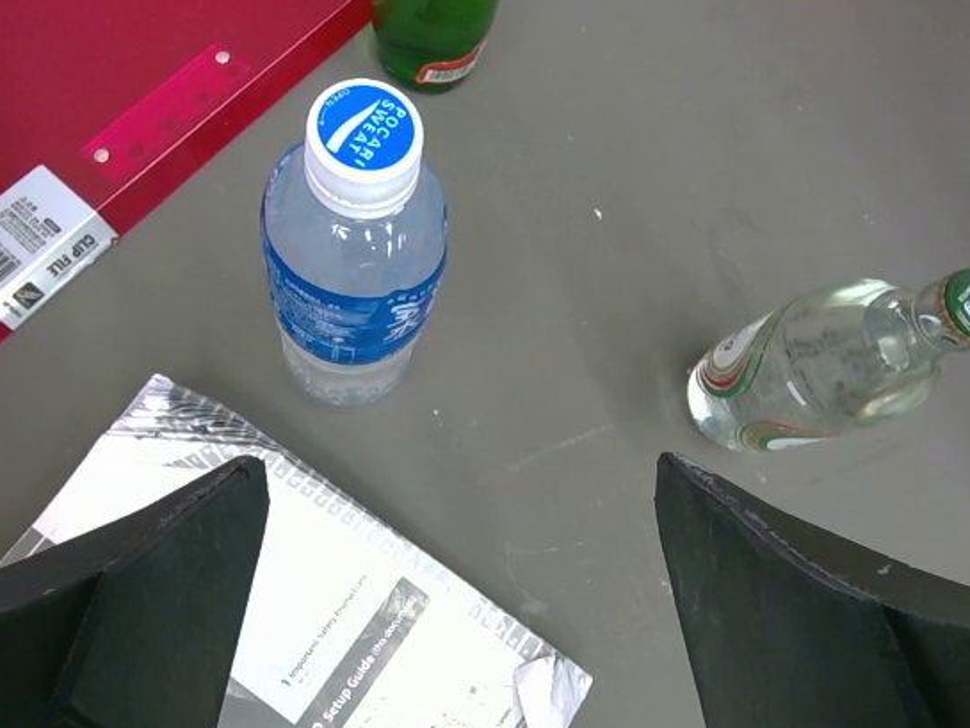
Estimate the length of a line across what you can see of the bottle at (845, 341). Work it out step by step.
Actual size ≈ 5.8 cm
Edges: (830, 289), (871, 424)
Size in the image = √((871 − 830)² + (424 − 289)²) = 141 px
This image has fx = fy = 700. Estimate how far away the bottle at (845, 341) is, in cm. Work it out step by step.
Distance = focal length × actual size / size in the image = 700 × 5.8 / 141 = 28.8 cm
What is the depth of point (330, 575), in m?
0.328
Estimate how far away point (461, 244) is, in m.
0.394
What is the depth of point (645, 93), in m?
0.437
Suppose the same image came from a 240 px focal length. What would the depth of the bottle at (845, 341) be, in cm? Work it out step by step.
Distance = focal length × actual size / size in the image = 240 × 5.8 / 141 = 9.9 cm
